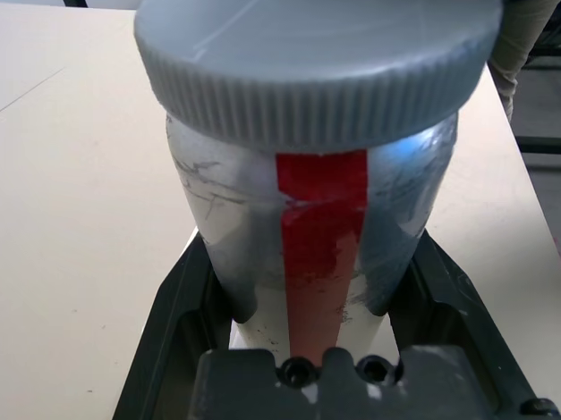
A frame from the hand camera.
I want to know how far the ribbed grey cap near (319,70) is from the camera. I need it in centimetres. Answer: 4.4
Along the viewing direction, how far away is pixel (239,120)? I need it in centimetres. Answer: 4.9
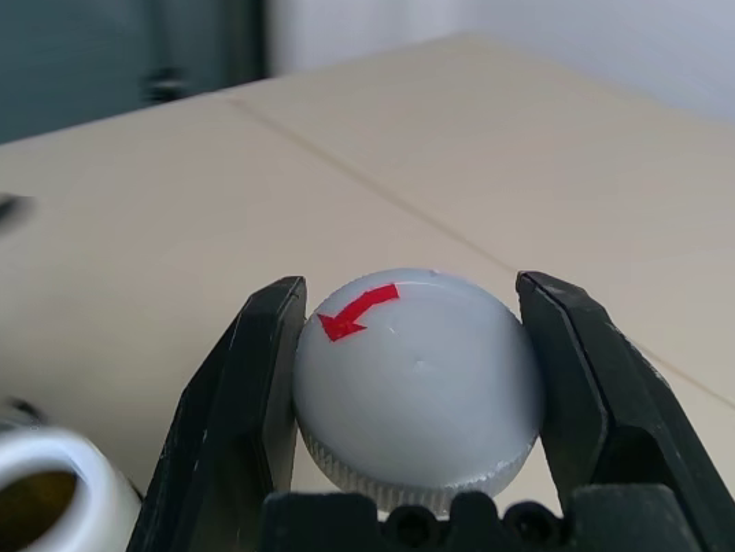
I want to know how far pixel (499,390) is from the camera. I need it in centimetres. Answer: 10.2
Along the viewing direction, how far away is the round grey cap near (413,392)? I need it in centimetres. Answer: 10.0
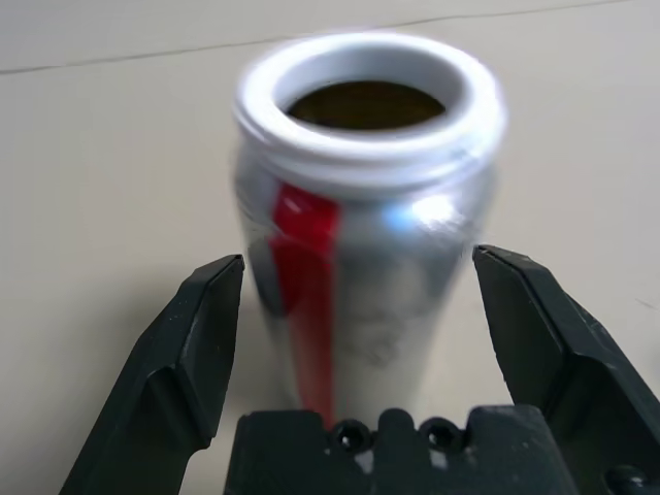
I want to know how far pixel (538,460) is from the camera. I need it in centimetres. Answer: 5.8
Along the viewing direction, how far away is pixel (542,287)? I need it in centimetres. Answer: 9.4
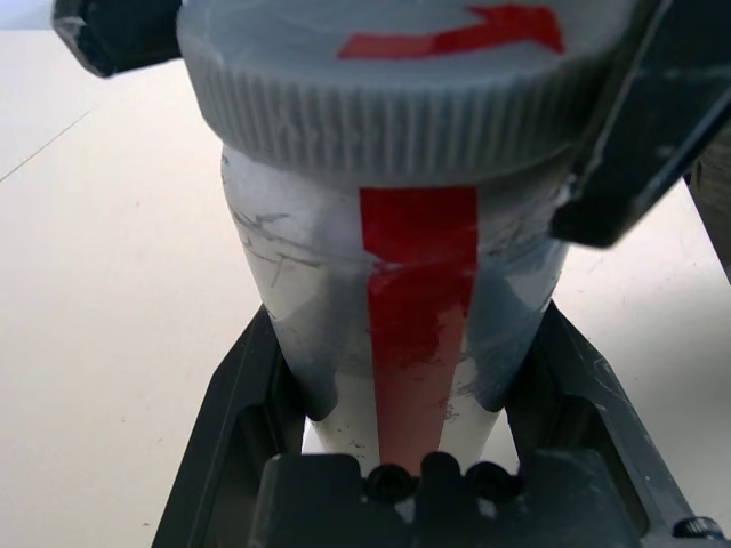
I want to know how far pixel (392,384) is from the camera. I need it in centimetres. Answer: 7.3
Along the viewing direction, how far away is the bottle near (400,309)? I need it in centimetres. Answer: 6.0
